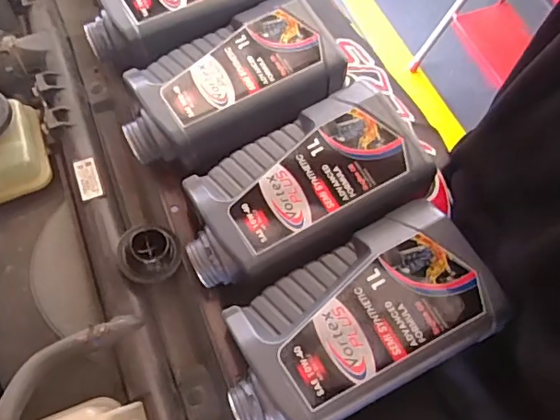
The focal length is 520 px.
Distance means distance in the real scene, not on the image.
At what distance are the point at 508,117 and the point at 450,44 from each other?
5.105 feet

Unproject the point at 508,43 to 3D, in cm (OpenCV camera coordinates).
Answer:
(72.9, -52.9, 165.6)

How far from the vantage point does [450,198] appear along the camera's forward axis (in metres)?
0.503

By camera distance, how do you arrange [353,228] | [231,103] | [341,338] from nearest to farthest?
1. [341,338]
2. [353,228]
3. [231,103]

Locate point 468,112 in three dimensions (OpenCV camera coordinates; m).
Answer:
(0.655, -0.338, 1.805)

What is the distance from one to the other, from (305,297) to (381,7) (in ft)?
5.322

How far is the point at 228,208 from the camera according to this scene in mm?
431

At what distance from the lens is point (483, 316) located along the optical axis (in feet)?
1.231

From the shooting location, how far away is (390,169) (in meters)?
0.433

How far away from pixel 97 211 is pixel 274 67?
21.4 cm

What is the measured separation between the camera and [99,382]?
440 millimetres

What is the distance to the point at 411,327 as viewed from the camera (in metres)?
0.377

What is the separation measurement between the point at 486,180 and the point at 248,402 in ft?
0.836

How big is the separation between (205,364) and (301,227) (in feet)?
0.462

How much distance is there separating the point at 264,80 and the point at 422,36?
157.2 centimetres

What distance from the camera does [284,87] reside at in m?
0.482

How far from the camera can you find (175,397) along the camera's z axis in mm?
416

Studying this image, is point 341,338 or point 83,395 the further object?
point 83,395

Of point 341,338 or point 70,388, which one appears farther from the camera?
point 70,388

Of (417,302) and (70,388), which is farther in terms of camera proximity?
(70,388)

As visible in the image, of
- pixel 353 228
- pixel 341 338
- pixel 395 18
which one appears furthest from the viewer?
pixel 395 18

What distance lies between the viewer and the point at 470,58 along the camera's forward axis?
176.5 cm

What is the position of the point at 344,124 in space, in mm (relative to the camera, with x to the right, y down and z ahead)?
(57, -74, 451)
